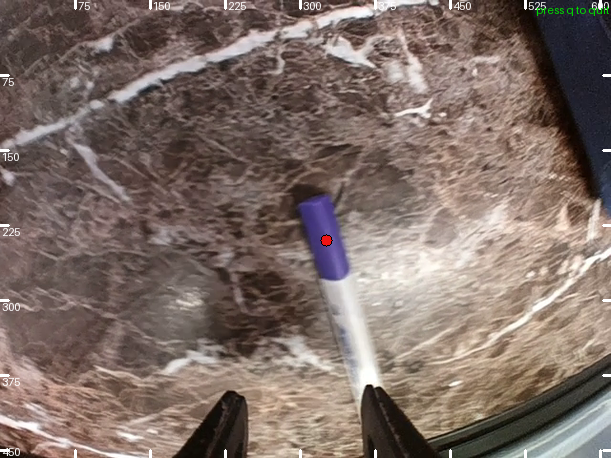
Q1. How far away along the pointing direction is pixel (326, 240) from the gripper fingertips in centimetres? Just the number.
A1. 4.3

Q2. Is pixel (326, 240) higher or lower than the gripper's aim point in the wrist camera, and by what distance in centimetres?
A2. 3.6 up

